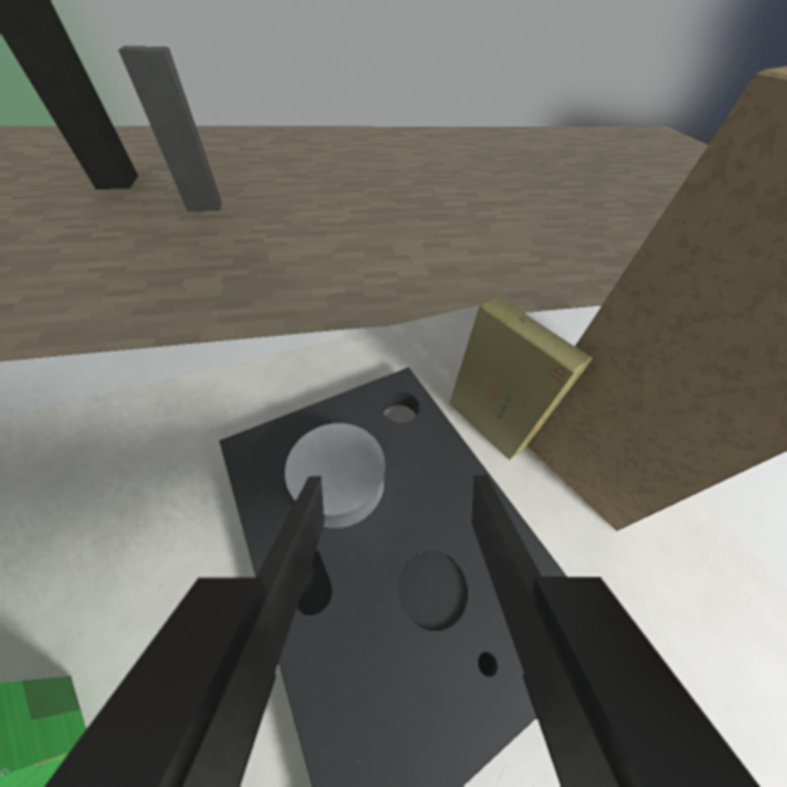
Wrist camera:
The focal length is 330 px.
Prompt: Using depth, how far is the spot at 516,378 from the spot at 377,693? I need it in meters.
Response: 0.160 meters

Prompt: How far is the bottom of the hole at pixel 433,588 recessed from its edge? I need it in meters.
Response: 0.003 meters

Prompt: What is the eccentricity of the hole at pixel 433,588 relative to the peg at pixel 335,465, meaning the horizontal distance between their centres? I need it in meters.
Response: 0.075 meters

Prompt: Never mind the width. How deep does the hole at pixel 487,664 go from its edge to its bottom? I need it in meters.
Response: 0.008 meters

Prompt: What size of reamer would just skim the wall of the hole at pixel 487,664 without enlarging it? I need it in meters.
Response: 0.009 meters

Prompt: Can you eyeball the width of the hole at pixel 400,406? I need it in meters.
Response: 0.026 meters

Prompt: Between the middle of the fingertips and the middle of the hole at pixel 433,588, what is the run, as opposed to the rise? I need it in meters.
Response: 0.033 meters

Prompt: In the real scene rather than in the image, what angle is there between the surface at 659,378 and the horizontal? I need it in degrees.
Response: 90°

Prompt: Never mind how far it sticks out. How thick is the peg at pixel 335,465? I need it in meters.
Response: 0.052 meters

